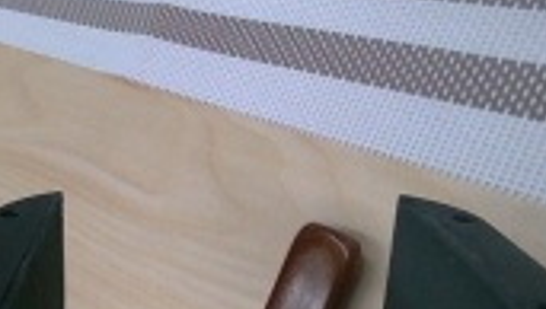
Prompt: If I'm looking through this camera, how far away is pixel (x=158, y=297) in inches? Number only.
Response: 6.9

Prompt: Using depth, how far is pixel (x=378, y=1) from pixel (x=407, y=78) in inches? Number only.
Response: 0.9

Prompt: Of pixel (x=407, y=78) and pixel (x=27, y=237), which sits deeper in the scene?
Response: pixel (x=407, y=78)

